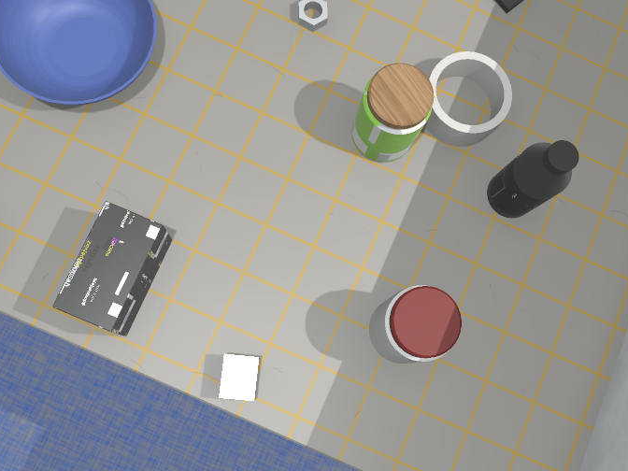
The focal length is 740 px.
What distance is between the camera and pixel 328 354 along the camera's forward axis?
0.781 meters

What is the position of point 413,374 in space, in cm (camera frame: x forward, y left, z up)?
(78.3, -10.6, -14.7)

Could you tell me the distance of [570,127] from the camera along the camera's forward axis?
0.849 metres

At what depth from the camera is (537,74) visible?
2.818 ft

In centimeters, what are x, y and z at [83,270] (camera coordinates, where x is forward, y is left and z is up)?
(70.1, 21.4, -3.3)

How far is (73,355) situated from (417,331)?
119.4 cm

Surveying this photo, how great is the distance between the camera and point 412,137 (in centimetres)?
75.4

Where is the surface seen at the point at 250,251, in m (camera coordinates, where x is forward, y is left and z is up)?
(0.796, 0.067, -0.017)

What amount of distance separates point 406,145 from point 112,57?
1.098 ft

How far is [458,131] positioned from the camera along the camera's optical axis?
78.9cm

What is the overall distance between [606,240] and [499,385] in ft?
0.680

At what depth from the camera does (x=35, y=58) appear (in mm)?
809

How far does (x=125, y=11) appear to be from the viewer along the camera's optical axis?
0.821m

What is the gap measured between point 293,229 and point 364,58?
216 mm

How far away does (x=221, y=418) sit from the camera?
65.40 inches

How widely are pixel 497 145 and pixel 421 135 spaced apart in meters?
0.088

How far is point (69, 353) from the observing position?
1665 millimetres

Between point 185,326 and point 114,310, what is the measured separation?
3.89 inches
